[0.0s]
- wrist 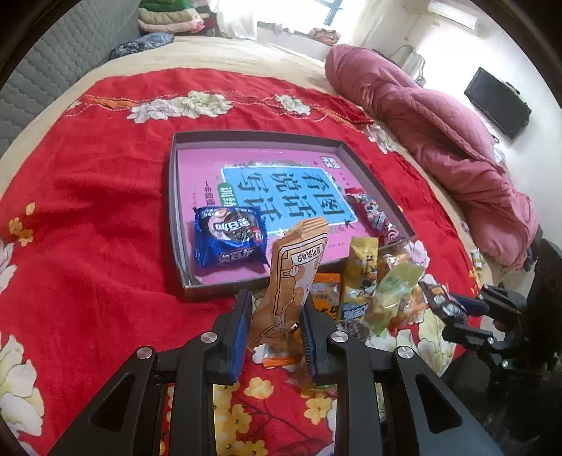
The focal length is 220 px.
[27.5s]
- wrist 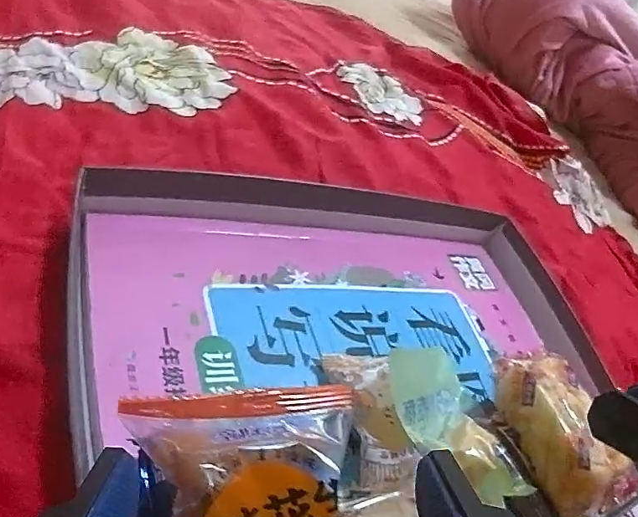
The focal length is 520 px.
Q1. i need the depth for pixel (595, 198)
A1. 23.1 inches

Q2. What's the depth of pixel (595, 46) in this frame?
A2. 27.8 inches

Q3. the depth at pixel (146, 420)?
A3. 5.1 inches

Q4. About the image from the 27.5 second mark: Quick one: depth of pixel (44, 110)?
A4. 11.4 inches

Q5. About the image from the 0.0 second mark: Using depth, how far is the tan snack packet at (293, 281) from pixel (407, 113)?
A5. 33.0 inches

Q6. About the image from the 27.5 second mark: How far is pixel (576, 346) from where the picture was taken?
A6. 12.5 inches

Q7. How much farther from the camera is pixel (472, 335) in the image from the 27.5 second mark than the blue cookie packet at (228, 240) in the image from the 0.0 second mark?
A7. 5.0 inches

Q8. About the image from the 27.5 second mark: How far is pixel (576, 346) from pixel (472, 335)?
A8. 3.2 inches

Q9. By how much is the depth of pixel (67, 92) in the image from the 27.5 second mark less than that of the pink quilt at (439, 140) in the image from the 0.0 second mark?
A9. 9.2 inches

